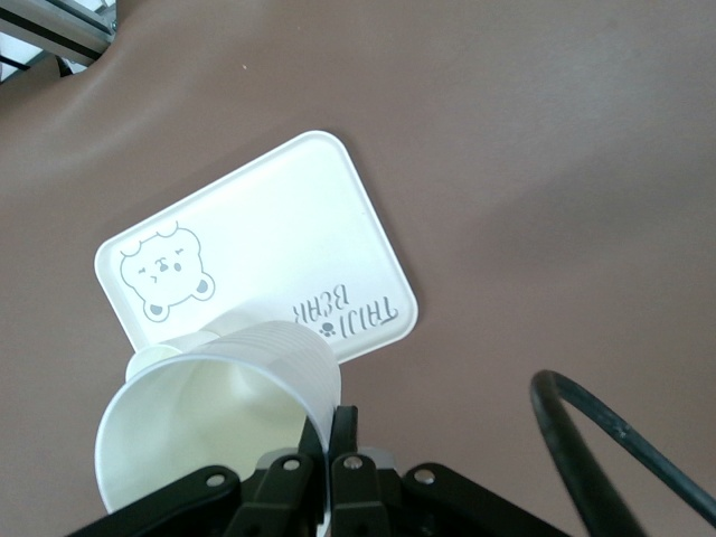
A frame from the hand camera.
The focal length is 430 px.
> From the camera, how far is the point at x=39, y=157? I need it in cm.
47.5 cm
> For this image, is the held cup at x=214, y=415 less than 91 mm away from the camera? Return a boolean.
false
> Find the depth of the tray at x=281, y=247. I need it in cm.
44.6 cm
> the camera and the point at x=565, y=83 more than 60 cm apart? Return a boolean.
false
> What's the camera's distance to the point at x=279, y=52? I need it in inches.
16.5 in
